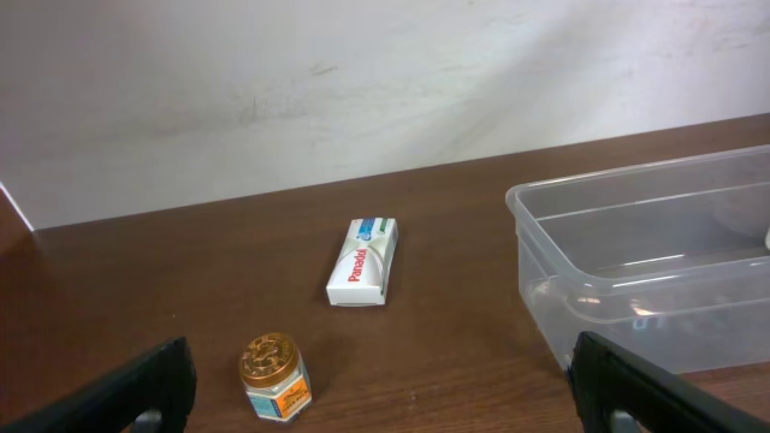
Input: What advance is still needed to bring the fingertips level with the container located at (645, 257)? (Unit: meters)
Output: 0.228 m
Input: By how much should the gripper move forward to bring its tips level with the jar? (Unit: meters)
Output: 0.107 m
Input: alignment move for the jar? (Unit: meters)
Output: left: 0.071 m, then down: 0.126 m
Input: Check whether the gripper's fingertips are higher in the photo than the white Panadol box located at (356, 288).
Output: no
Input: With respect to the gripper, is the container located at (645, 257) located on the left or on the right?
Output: right
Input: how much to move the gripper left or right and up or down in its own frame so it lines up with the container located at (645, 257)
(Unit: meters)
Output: right: 0.234 m, then down: 0.115 m
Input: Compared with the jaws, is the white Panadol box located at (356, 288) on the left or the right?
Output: left
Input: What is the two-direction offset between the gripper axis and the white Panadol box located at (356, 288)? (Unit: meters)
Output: left: 0.026 m, then down: 0.139 m
